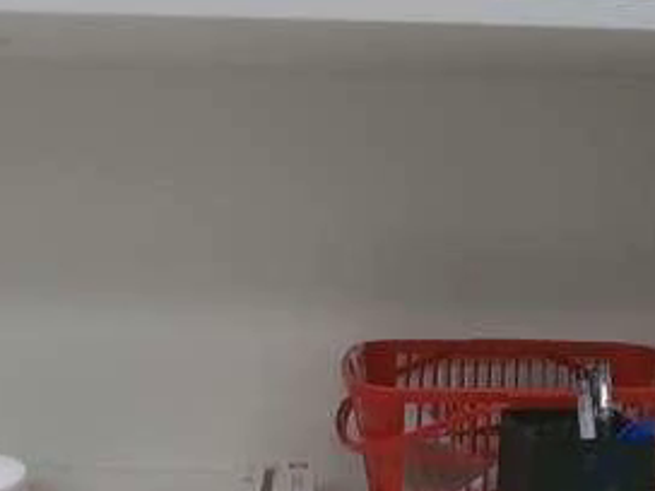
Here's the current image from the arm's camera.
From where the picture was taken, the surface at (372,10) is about 0.512m away.
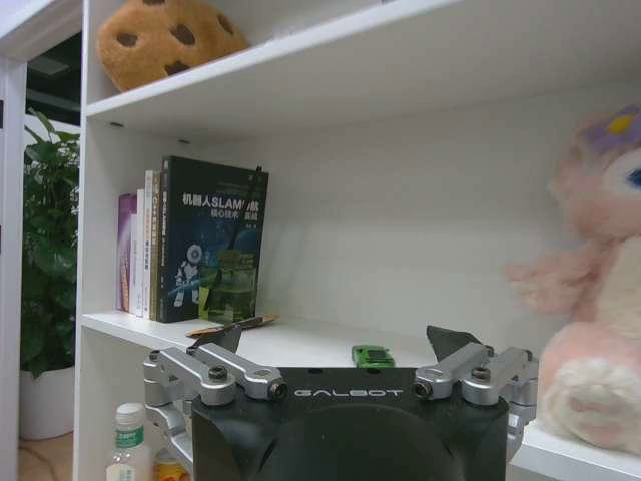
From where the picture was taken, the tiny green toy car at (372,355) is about 0.399m away.
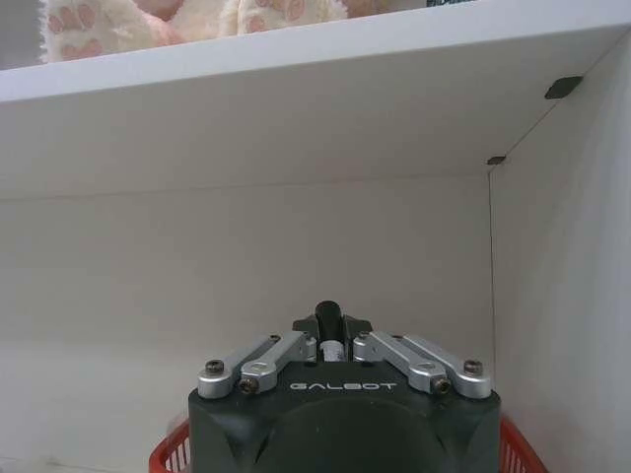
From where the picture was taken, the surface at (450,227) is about 0.334m away.
